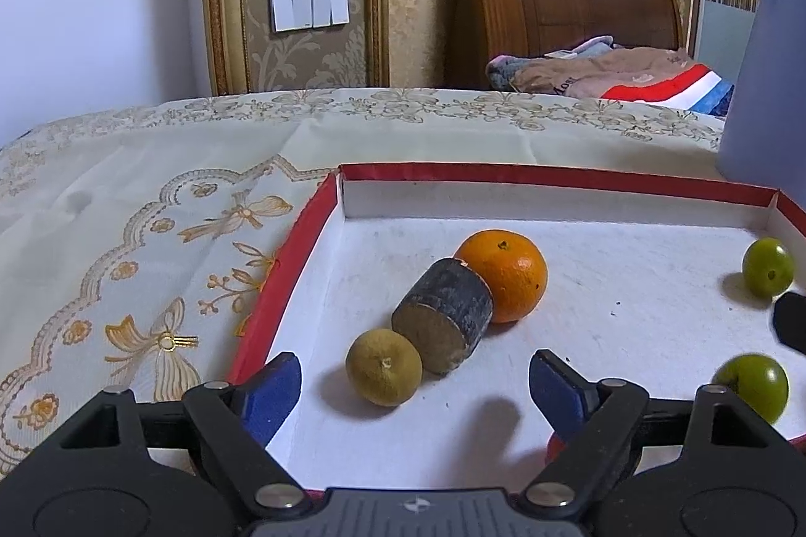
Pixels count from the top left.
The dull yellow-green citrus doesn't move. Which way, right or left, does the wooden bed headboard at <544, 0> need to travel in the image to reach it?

left

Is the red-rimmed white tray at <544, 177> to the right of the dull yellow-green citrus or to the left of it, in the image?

right

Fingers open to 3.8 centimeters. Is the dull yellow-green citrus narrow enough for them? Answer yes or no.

yes

